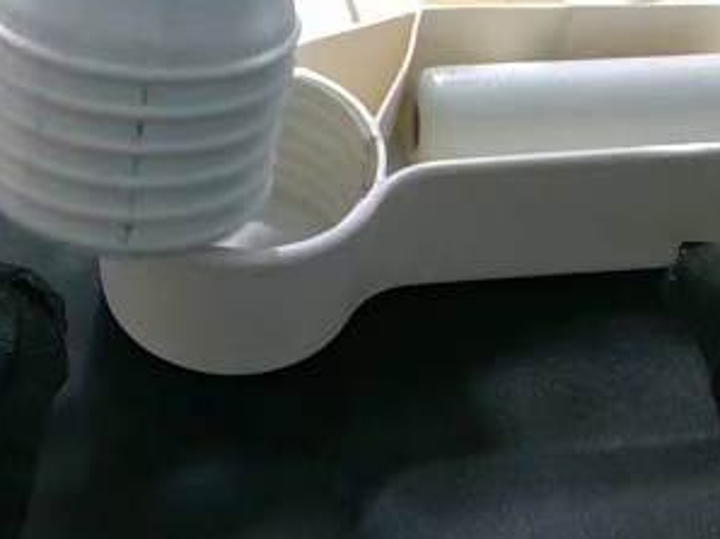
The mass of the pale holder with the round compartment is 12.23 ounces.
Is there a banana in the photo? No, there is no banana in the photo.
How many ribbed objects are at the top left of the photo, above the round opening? There is one ribbed object there.
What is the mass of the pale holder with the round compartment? The mass of the pale holder is 12.23 ounces.
What's the distance from my viewpoint to the spot located at (317, 141)? Tell me briefly. 16.7 cm, roughly.
need distance pixel (498, 337) to the spot located at (317, 141)
Answer in a sentence. It comes to 4.9 cm.
Which sits further from the lens, pixel (10, 182) or pixel (20, 445)? Answer in a sentence. The more distant is pixel (10, 182).
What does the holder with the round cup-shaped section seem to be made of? It seems to be made of plastic.
Looking at this photo, is pixel (274, 134) or pixel (648, 76) farther from where the picture was taken? Answer in a sentence. The more distant is pixel (648, 76).
